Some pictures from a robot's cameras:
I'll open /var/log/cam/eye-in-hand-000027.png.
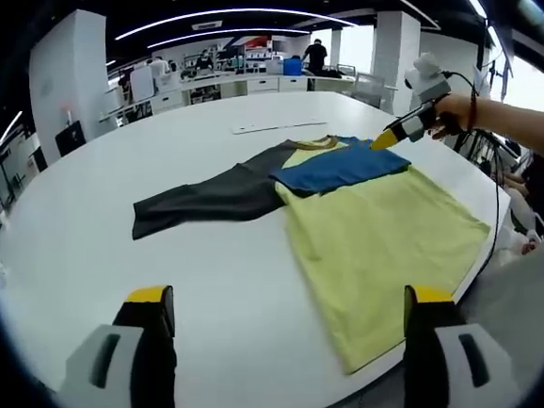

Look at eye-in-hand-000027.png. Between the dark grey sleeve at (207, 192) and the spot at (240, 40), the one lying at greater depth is the spot at (240, 40).
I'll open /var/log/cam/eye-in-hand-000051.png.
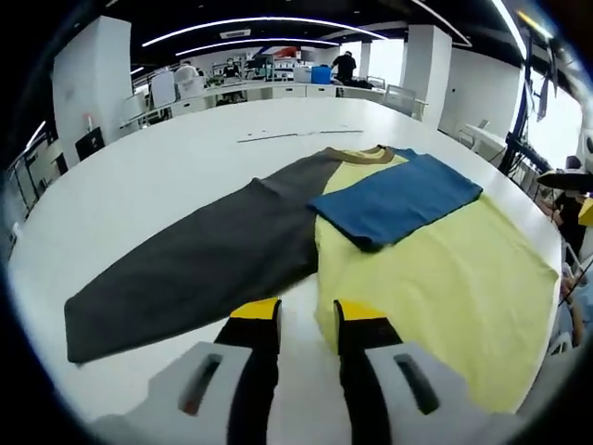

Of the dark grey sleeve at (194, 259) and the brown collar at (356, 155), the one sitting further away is the brown collar.
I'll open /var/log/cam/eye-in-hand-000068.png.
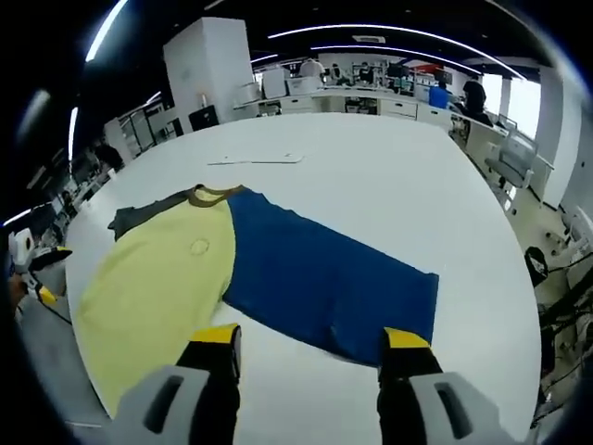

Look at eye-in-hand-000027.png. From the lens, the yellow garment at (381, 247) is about 22 centimetres away.
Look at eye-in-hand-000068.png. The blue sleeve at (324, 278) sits 19 centimetres from the camera.
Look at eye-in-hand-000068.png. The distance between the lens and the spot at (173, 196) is 38 centimetres.
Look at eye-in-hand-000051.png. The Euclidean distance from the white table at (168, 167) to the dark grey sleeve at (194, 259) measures 25 centimetres.
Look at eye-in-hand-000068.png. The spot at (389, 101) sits 157 centimetres from the camera.
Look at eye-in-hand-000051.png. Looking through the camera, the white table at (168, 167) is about 29 centimetres away.
